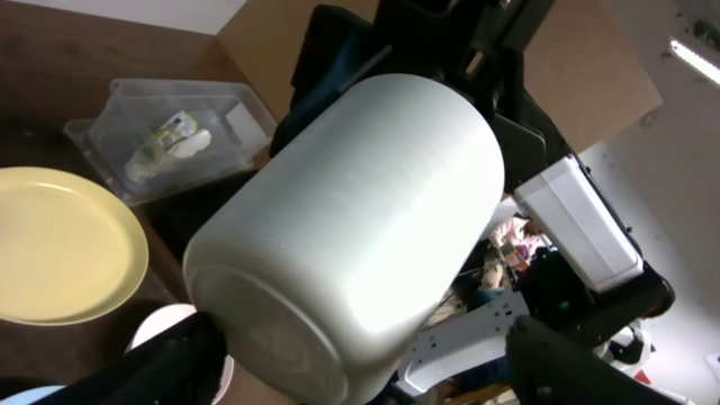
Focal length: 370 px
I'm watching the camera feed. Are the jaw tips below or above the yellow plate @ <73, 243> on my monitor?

below

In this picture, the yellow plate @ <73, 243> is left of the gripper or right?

left

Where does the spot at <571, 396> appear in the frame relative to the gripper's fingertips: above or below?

below

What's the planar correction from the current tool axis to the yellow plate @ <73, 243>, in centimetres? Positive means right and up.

(-32.5, -14.8)

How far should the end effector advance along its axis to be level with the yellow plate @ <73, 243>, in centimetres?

27.3

